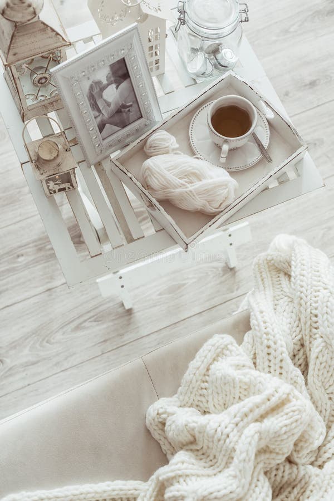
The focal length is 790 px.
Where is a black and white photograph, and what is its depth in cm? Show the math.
Location: (109, 94)
Edge pixels: (101, 160), (117, 33)
Size in the image = √((117 - 101)² + (160 - 33)²) = 128 px
Real size ≈ 23.0 cm
Depth = focal length × real size / size in the image = 790 × 23.0 / 128 = 142.0 cm
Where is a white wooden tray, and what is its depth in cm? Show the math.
Location: (245, 178)
Edge pixels: (143, 200), (285, 118)
Size in the image = √((285 - 143)² + (200 - 118)²) = 164 px
Real size ≈ 30.6 cm
Depth = focal length × real size / size in the image = 790 × 30.6 / 164 = 147.4 cm
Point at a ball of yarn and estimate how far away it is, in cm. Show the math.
Location: (188, 182)
Edge pixels: (142, 169), (234, 196)
Size in the image = √((234 - 142)² + (196 - 169)²) = 96 px
Real size ≈ 17.2 cm
Depth = focal length × real size / size in the image = 790 × 17.2 / 96 = 141.5 cm
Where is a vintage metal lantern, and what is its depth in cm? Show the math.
Location: (52, 161)
Edge pixels: (32, 118), (63, 191)
Size in the image = √((63 - 32)² + (191 - 118)²) = 79 px
Real size ≈ 14.2 cm
Depth = focal length × real size / size in the image = 790 × 14.2 / 79 = 142.0 cm
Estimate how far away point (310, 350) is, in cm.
143.0
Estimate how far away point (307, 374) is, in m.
1.450
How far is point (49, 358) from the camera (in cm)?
185.1
